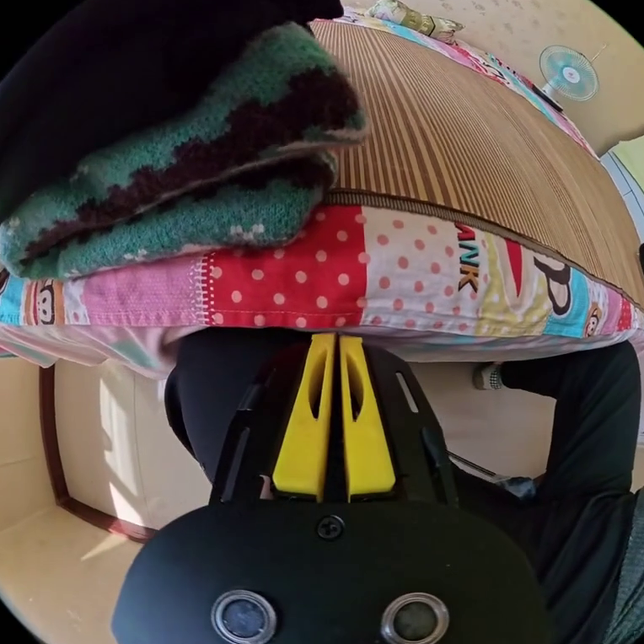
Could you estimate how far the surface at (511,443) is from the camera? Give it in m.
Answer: 0.797 m
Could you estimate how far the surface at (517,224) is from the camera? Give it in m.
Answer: 0.195 m
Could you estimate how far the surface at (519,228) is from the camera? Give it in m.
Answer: 0.194 m
